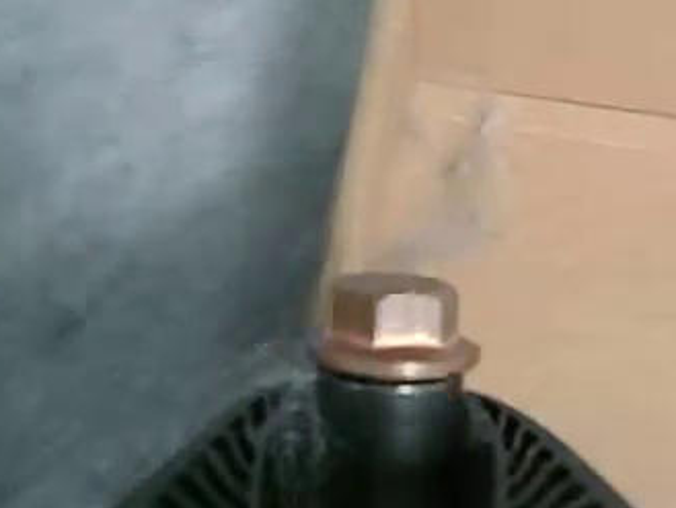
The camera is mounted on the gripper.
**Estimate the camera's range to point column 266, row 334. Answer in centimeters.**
22.8 cm.

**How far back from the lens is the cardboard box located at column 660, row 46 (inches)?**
9.4 in.

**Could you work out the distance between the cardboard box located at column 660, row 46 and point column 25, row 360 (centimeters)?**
17.7 cm.

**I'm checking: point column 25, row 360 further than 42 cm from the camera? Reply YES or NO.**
NO.

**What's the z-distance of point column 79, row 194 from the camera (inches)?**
9.6 in.

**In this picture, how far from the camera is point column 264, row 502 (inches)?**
4.1 in.

